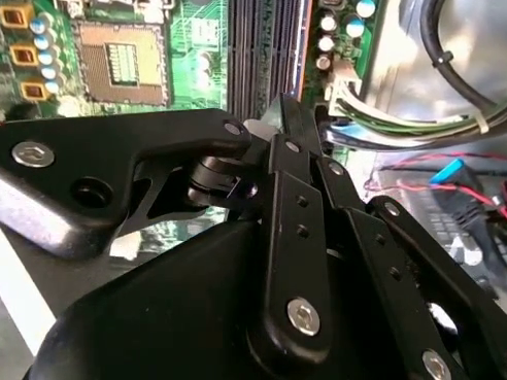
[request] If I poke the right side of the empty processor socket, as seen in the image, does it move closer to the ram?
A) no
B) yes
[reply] A) no
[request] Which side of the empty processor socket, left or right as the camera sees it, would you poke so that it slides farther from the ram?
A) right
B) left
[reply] A) right
